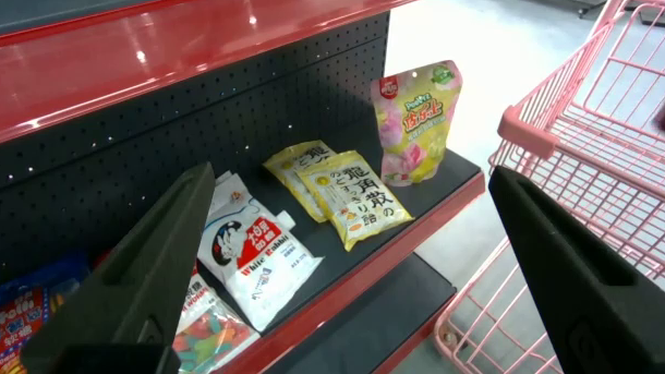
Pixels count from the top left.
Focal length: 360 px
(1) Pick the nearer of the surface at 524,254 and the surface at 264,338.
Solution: The surface at 524,254.
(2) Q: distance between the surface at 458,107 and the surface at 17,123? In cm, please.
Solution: ~188.3 cm.
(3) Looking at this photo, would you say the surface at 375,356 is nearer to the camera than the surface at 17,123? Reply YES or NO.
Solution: NO.
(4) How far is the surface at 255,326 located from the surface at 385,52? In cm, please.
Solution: ~60.7 cm.
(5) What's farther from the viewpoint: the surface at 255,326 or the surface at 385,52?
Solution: The surface at 385,52.
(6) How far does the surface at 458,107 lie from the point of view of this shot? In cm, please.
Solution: ~183.2 cm.
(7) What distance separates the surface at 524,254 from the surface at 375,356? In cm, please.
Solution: ~78.2 cm.
